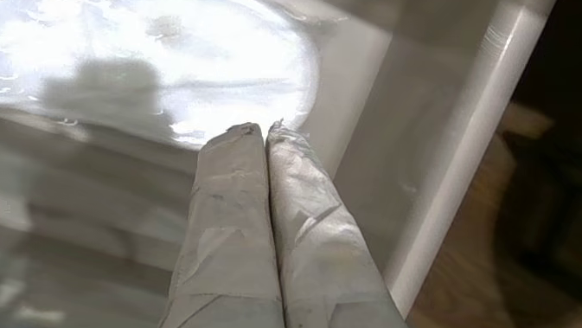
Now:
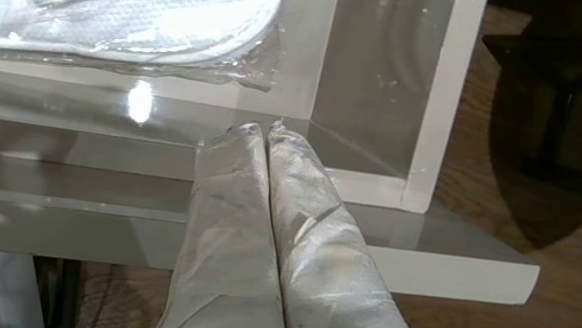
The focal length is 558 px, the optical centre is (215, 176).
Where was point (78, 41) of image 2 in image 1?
[126, 123]
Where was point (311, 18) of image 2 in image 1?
[333, 127]
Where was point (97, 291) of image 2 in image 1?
hidden
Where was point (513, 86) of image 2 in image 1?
[524, 182]
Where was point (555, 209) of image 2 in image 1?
[548, 304]
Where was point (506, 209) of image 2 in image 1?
[500, 296]
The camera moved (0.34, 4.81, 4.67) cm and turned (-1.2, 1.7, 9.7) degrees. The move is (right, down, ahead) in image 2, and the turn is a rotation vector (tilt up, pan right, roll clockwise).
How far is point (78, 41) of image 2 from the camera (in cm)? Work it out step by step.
In image 1: (126, 123)
Lens distortion: small
Corrected for the turn = (126, 123) rotated by (1.2, -1.7, -9.7) degrees = (100, 128)
Disparity in y = 128 - 41 = 87 px
Pixels from centre = 128 - 176 = -48 px
Depth = (focal length * move down - pixels from centre * move ahead) / disparity = (558 * 4.81 - (-48) * 4.67) / 87 = (2683.98 - (-224.16)) / 87 = 2908.14 / 87 = 33.4 cm
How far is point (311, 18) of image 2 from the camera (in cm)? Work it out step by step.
In image 1: (333, 127)
Lens distortion: small
Corrected for the turn = (333, 127) rotated by (1.2, -1.7, -9.7) degrees = (305, 98)
Disparity in y = 98 - 18 = 80 px
Pixels from centre = 98 - 176 = -78 px
Depth = (focal length * move down - pixels from centre * move ahead) / disparity = (558 * 4.81 - (-78) * 4.67) / 80 = (2683.98 - (-364.26)) / 80 = 3048.24 / 80 = 38.1 cm
